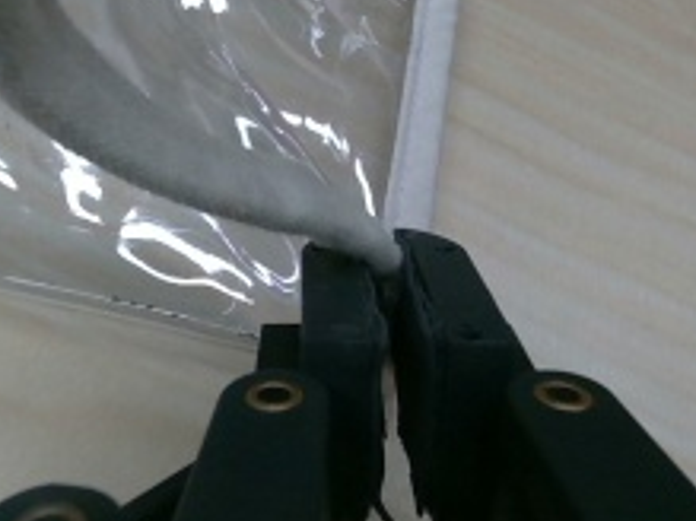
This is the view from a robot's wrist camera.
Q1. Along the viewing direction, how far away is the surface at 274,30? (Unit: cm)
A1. Depth: 16.7 cm.

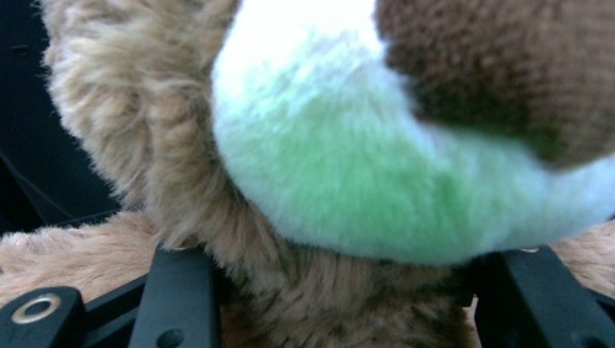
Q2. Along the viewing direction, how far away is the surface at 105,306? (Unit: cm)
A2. Depth: 6.5 cm.

